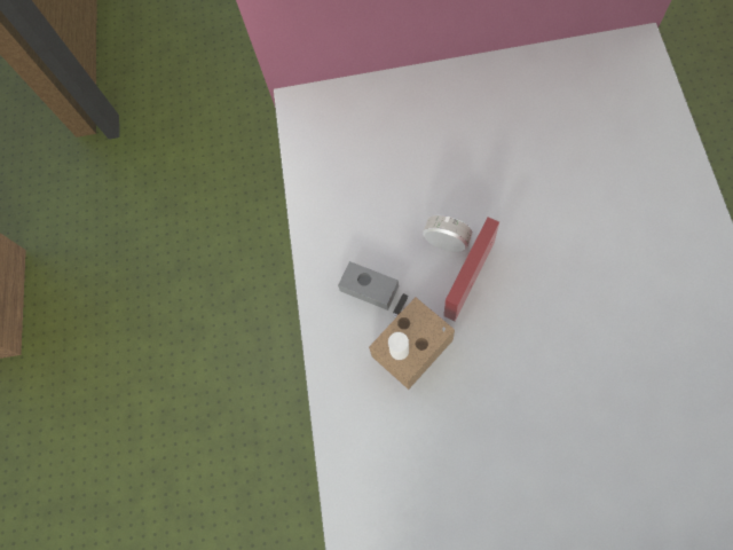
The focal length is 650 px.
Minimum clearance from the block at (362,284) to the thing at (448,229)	9.5 centimeters
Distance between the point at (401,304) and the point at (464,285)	14.1 centimeters
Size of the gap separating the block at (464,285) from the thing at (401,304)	7.3 centimeters
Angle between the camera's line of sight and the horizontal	69°
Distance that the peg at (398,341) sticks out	5.7 centimeters
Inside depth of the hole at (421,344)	2.0 centimeters
